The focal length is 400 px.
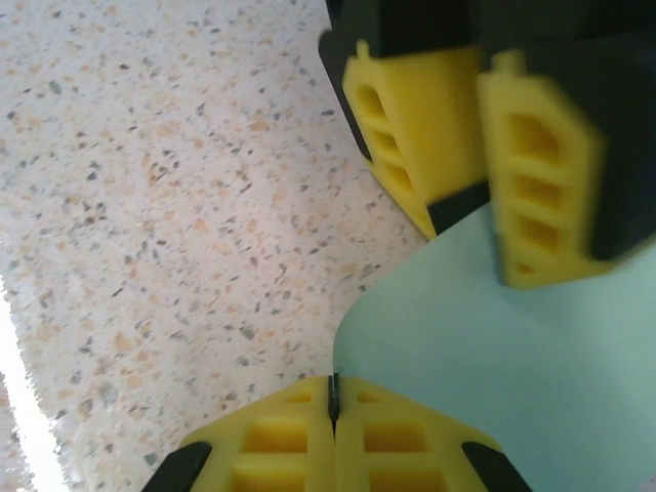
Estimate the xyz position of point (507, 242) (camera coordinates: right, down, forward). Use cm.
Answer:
(4.1, -0.2, 9.3)

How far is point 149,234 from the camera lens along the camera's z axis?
4.49 inches

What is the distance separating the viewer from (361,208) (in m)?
0.132

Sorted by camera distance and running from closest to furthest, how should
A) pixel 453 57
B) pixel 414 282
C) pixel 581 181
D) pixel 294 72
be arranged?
1. pixel 581 181
2. pixel 453 57
3. pixel 414 282
4. pixel 294 72

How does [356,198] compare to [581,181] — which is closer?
[581,181]

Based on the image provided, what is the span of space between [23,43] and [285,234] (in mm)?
95

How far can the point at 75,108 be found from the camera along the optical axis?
0.116 metres

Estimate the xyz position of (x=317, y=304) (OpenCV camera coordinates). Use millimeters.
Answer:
(-4, 17, 122)

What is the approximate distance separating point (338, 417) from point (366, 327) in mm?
44

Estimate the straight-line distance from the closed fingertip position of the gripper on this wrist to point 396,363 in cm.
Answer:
2.6

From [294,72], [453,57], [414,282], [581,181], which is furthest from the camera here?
[294,72]

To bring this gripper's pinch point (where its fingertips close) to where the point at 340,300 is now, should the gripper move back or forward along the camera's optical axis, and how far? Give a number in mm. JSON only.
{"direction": "forward", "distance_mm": 31}

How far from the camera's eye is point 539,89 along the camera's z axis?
2.36 inches

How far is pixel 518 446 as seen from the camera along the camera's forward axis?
0.116 m

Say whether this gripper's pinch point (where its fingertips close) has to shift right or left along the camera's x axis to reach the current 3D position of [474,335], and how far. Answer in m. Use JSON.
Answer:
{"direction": "right", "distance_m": 0.041}

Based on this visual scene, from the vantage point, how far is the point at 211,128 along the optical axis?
12.5 cm

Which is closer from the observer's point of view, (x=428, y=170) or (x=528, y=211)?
(x=528, y=211)

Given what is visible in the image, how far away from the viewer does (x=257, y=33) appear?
0.137 metres

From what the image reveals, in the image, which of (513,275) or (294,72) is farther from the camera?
(294,72)

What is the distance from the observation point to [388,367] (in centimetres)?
11.2

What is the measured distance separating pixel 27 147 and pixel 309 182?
0.080 meters

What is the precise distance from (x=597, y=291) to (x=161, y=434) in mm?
140

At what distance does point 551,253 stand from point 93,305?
113mm

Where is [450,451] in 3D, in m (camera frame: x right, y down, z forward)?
(0.018, 0.030, 0.060)

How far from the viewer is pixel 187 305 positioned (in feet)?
0.369

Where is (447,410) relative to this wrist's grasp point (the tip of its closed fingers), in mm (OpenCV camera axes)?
(32, 11, 21)

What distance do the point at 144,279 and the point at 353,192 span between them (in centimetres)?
6.9
